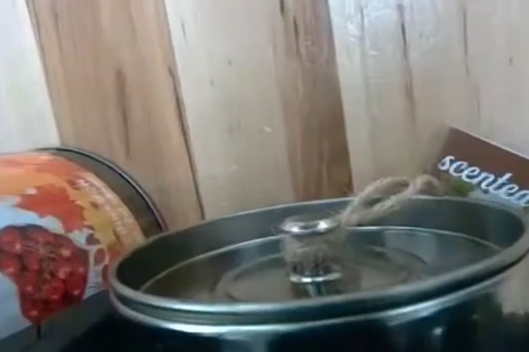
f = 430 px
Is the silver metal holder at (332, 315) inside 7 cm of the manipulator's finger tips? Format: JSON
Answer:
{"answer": true}
